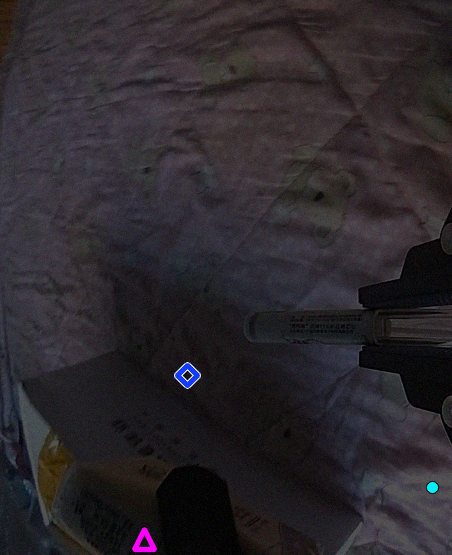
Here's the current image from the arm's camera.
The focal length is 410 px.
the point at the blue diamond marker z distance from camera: 358 mm
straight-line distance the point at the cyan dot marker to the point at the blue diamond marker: 225 mm
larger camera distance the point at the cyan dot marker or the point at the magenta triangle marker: The point at the cyan dot marker
